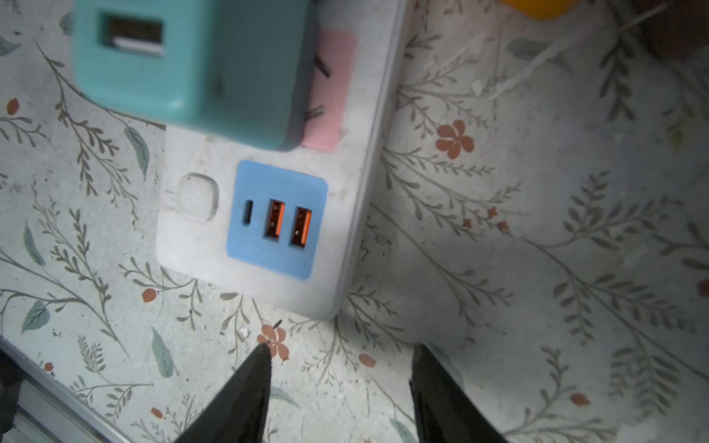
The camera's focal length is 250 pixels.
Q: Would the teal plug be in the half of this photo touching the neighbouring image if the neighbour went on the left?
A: Yes.
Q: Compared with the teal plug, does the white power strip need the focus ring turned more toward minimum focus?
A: No.
